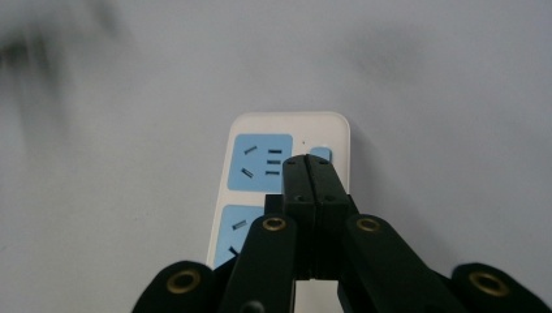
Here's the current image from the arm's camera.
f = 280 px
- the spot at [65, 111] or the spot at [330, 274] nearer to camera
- The spot at [330, 274]
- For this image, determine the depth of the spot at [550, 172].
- 14.9 centimeters
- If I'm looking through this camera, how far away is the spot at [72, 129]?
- 24.2 centimeters
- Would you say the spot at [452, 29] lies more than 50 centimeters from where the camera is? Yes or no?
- No
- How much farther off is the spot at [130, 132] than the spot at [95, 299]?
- 4.6 centimeters
